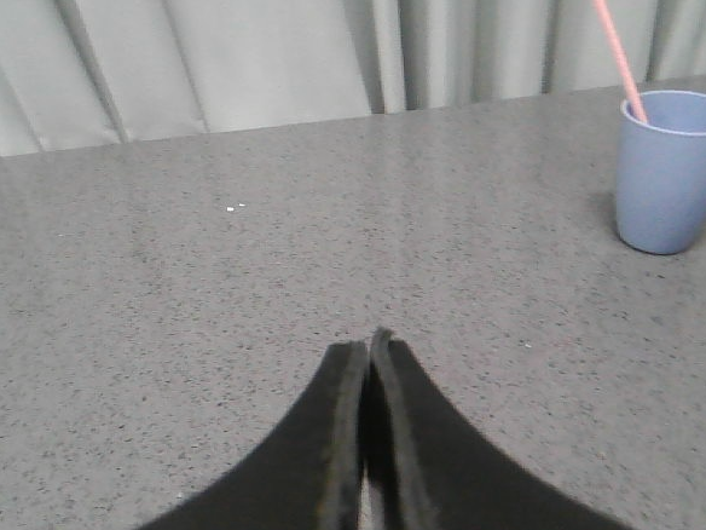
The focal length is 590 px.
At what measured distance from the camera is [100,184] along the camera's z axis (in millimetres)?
611

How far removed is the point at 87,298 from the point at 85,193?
180 mm

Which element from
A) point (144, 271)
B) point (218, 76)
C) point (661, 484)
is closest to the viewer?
point (661, 484)

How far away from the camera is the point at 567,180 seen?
0.552 m

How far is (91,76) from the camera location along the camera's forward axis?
0.642 metres

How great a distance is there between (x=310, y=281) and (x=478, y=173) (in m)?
0.220

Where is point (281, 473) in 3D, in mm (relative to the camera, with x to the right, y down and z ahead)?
(-8, 25, 72)

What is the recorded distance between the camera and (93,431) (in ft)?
1.173

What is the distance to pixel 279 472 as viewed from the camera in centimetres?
7.2

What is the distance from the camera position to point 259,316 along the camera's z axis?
0.429 meters

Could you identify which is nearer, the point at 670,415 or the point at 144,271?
the point at 670,415

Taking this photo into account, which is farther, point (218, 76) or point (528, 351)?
point (218, 76)

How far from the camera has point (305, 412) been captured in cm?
9.0

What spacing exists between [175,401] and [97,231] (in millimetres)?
235

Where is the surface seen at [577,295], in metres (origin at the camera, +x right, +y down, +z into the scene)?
(0.159, 0.022, 0.420)

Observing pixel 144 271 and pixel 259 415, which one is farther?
pixel 144 271

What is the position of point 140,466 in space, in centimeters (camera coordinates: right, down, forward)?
(-11.6, 11.0, 33.6)

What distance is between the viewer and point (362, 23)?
0.670 metres

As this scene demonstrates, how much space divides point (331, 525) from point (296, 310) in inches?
14.56

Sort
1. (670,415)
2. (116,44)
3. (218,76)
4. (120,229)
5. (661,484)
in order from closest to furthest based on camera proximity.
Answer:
(661,484) < (670,415) < (120,229) < (116,44) < (218,76)

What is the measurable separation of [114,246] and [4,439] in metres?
0.198

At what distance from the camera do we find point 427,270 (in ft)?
1.503

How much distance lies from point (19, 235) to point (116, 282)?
13.8 centimetres
